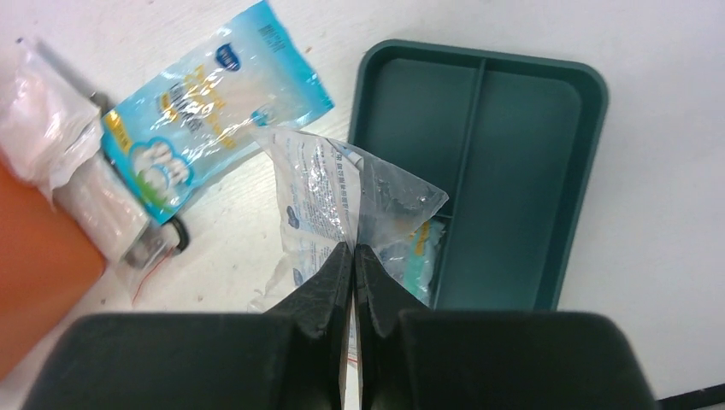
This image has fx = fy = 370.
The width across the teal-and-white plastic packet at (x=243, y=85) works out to 8.4 cm.
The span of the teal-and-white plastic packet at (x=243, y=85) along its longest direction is 17.2 cm.
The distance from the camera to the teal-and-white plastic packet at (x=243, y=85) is 26.8 cm.
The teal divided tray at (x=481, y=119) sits 26.2 cm from the camera.
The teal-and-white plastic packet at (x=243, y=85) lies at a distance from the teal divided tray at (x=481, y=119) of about 17.3 cm.
